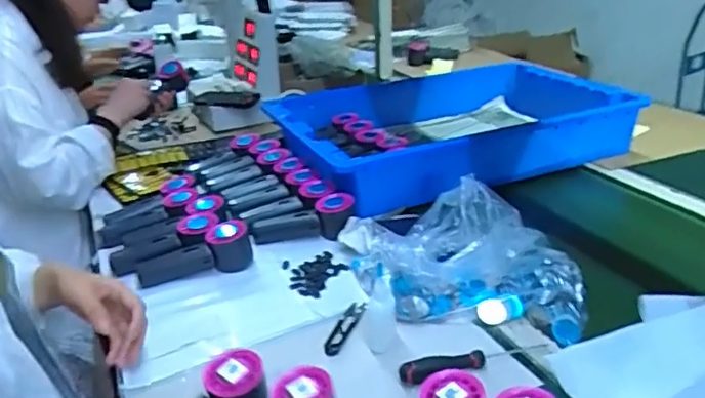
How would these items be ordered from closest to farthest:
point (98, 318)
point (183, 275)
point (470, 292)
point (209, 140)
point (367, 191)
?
point (98, 318)
point (470, 292)
point (183, 275)
point (367, 191)
point (209, 140)

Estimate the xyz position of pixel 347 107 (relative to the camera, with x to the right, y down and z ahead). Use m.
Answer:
(-0.010, -0.198, 1.304)

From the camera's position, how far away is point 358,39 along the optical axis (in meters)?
2.309

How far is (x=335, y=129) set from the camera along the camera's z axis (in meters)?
1.221

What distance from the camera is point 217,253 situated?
0.840 meters

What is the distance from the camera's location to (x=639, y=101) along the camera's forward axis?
1.124 meters

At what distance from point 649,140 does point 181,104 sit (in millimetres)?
1085

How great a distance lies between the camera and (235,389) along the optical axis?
0.561 metres

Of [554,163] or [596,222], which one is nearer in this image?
[596,222]

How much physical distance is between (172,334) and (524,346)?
16.10 inches

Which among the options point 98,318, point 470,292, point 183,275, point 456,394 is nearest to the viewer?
point 456,394

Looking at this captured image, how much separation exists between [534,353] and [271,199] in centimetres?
49.3

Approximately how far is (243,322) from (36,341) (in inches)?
9.89

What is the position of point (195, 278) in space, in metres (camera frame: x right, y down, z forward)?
(-0.217, 0.110, 0.835)

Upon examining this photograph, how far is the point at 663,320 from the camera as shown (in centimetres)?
62.3

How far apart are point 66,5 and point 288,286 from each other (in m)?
0.816

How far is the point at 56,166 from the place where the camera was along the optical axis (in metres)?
1.082

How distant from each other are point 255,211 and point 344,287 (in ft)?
0.757

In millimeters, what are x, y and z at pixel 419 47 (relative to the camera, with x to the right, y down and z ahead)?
(210, -474, 1896)

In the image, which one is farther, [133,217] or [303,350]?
[133,217]

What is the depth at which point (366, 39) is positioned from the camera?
2.201m

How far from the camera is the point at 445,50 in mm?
1963

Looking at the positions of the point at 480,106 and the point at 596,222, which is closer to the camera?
the point at 596,222
